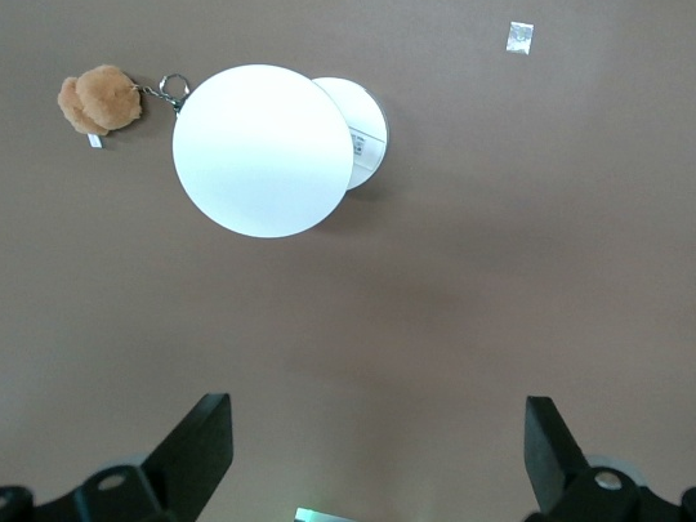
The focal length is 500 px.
Q: How wide is the brown plush bear, so I know how far to open the claw?
A: ~76 millimeters
Q: Please tell me the depth of the brown plush bear as seen from the camera.
A: ~498 millimeters
